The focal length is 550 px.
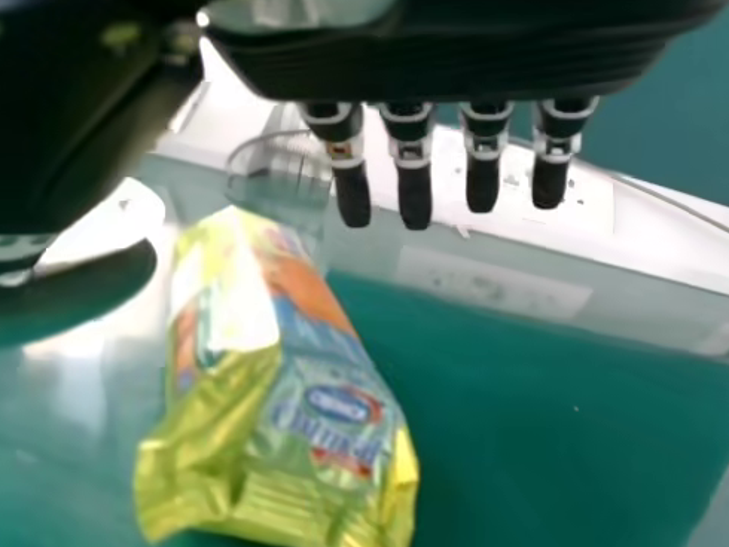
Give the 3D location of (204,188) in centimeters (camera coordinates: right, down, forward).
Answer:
(-14.2, -7.3, 48.0)

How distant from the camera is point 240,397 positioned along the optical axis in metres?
0.119

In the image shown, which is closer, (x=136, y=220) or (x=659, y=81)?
(x=136, y=220)

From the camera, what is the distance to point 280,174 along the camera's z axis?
0.604 metres

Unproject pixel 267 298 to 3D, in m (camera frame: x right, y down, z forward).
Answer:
(-0.025, 0.006, 0.144)

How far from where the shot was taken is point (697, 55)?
0.562 metres

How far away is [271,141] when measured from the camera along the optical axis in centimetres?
60.1

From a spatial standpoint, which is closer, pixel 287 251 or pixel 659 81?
pixel 287 251

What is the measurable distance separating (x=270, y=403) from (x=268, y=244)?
72 mm

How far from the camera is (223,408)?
11.8cm

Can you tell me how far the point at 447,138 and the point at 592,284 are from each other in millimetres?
226

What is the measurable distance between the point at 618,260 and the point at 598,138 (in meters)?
0.156

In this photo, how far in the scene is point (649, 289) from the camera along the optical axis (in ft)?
1.598

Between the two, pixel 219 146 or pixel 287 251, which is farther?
pixel 219 146

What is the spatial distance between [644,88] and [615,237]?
19.4 centimetres

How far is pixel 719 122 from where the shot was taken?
1.910 feet

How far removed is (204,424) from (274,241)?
0.081 meters

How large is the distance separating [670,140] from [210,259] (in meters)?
0.614

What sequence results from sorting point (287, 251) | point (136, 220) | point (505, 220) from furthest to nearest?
point (505, 220)
point (136, 220)
point (287, 251)

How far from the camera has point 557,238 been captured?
21.25 inches

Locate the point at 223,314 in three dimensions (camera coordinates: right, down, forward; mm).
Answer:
(-35, 10, 138)

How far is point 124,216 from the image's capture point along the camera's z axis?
304 mm

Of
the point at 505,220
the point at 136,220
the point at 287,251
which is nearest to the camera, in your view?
the point at 287,251
